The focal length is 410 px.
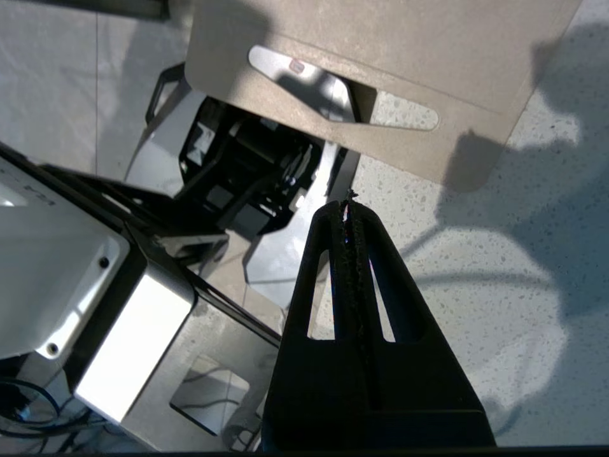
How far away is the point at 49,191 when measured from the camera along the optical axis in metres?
0.39

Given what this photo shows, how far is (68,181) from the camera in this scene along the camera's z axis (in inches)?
17.02

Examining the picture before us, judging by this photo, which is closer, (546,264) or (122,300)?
(546,264)

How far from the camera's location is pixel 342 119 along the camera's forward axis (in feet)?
1.02

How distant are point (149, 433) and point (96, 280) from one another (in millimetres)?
159

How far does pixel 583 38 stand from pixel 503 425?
31.8 centimetres

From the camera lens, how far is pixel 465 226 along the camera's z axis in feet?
1.04

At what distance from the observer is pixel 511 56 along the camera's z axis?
0.27 metres

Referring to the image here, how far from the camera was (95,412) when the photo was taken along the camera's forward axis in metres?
0.41

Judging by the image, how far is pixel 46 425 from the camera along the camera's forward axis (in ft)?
1.39

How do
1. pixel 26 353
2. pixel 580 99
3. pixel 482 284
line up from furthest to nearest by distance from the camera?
1. pixel 26 353
2. pixel 482 284
3. pixel 580 99

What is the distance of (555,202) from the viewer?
29.4cm

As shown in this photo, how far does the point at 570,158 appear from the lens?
0.28 m

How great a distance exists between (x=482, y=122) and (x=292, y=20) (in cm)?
15.7

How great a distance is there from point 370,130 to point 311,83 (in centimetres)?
5.7

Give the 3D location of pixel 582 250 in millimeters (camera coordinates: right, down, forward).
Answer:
(205, 16, 300)

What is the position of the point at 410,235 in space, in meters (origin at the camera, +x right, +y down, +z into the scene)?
(0.085, 0.005, 0.331)

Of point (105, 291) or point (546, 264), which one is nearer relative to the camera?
point (546, 264)

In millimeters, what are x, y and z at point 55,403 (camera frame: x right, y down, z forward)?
(-254, 177, 412)

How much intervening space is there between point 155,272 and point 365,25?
26.9 centimetres

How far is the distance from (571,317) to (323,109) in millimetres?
253

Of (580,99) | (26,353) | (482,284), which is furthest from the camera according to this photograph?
(26,353)
